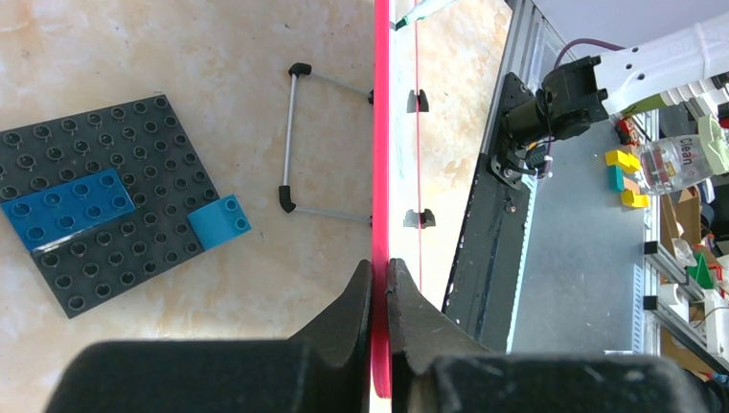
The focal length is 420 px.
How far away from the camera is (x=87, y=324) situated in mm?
286

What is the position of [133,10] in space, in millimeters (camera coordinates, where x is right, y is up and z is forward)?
(-190, 162, 350)

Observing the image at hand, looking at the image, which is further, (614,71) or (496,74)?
(496,74)

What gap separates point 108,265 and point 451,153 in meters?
0.407

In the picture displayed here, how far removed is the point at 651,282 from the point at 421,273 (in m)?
0.645

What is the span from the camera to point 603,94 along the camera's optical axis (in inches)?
19.36

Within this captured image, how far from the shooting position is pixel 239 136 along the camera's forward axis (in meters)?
0.380

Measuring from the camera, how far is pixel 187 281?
328mm

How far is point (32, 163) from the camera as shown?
0.921ft

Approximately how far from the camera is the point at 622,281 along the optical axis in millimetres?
754

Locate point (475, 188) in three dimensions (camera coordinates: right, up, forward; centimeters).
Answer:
(15.2, 2.5, 56.0)

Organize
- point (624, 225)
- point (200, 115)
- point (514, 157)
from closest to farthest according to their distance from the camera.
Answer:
1. point (200, 115)
2. point (514, 157)
3. point (624, 225)

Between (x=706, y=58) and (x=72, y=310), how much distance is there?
2.056ft

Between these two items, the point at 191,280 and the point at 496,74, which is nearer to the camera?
the point at 191,280

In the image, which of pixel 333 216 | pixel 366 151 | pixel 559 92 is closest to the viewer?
pixel 333 216

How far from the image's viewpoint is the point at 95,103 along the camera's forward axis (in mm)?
319

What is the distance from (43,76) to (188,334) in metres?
0.214

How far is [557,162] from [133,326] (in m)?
0.662

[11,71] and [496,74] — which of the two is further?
[496,74]

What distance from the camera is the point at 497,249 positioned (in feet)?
1.829

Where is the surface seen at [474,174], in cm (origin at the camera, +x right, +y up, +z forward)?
(15.3, 4.4, 56.9)

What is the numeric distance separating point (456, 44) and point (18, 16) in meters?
0.498

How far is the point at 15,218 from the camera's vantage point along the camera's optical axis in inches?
10.05
